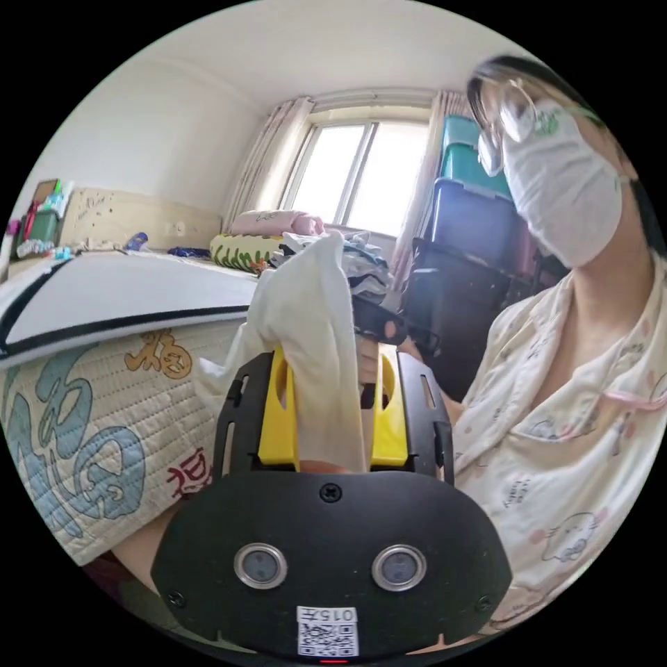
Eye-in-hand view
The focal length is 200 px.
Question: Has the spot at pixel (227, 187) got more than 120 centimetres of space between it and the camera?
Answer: yes

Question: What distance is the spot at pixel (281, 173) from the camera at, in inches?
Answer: 102.0 inches

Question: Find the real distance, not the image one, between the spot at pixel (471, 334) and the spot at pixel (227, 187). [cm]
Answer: 461.7 centimetres

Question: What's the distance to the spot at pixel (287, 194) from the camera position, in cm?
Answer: 290.3 centimetres

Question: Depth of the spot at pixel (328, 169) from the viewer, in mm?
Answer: 2555 millimetres

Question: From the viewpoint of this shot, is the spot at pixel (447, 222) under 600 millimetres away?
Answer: no

